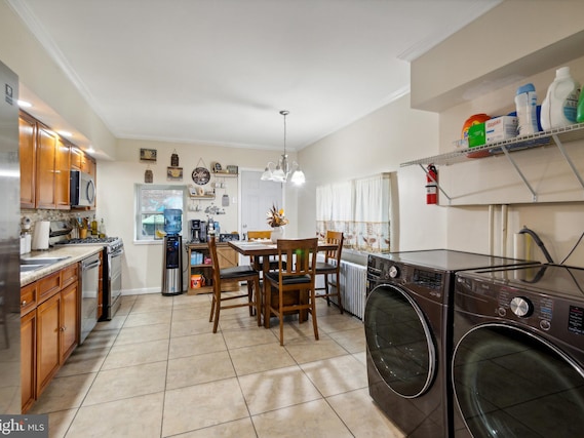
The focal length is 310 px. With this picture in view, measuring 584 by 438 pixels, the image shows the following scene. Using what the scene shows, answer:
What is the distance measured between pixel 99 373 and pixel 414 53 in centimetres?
342

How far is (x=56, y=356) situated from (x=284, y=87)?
2880 mm

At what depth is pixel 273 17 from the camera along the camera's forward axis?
77.9 inches

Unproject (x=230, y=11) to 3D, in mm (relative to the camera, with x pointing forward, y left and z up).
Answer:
(1931, 377, 1281)

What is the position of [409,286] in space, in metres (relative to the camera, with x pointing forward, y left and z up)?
(1.60, -0.62, -0.35)

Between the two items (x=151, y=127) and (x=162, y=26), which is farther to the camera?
(x=151, y=127)

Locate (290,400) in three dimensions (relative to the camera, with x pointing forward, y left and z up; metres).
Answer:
(2.03, 0.00, -1.19)

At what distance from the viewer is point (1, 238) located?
1200mm

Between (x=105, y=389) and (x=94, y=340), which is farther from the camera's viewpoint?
(x=94, y=340)

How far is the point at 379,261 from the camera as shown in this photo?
1844mm

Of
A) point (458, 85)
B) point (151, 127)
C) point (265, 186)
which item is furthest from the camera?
point (265, 186)

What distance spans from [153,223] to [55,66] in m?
2.90

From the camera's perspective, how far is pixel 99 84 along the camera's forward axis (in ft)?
9.97

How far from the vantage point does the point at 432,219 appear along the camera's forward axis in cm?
271

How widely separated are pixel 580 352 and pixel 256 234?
3.85 metres

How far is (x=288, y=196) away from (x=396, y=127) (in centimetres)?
293

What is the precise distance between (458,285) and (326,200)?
3.20 metres

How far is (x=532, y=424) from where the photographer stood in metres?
1.05

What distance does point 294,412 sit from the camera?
1.90 m

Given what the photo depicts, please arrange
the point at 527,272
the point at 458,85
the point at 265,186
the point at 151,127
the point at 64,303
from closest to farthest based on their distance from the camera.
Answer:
the point at 527,272 < the point at 458,85 < the point at 64,303 < the point at 151,127 < the point at 265,186

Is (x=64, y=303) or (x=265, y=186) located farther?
(x=265, y=186)

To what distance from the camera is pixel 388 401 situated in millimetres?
1800

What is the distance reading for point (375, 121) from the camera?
351cm
